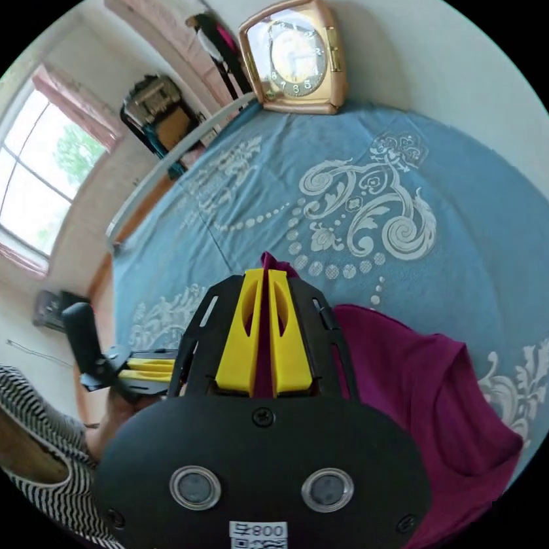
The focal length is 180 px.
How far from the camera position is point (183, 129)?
201.2 cm

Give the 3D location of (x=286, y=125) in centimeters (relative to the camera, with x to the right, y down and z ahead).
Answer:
(5.4, -58.6, 59.0)

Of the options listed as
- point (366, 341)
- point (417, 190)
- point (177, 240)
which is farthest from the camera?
point (177, 240)

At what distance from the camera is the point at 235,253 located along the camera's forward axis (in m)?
0.42

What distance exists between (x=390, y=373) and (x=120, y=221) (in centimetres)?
117.3

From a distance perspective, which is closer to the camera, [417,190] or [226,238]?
[417,190]

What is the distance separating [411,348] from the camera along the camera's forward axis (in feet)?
0.64

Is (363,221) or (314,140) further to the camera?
(314,140)

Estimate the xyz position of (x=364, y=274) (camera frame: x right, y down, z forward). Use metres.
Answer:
(0.147, 0.000, 0.284)

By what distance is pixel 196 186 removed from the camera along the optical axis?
26.70 inches

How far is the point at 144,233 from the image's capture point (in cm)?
74.5

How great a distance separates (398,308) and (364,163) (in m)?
0.34

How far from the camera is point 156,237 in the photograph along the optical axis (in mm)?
667

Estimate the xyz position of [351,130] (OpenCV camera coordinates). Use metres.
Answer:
(0.238, -0.431, 0.431)

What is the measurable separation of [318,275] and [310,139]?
1.513 ft

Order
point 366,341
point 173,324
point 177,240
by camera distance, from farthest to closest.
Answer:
point 177,240
point 173,324
point 366,341

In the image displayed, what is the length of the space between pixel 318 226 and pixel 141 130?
3144 mm

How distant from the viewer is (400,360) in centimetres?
19.9

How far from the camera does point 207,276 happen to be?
0.44m

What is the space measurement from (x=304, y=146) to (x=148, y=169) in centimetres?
370.4

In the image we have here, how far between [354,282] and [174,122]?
121.93 inches

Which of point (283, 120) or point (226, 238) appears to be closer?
point (226, 238)

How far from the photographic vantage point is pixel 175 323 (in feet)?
1.42
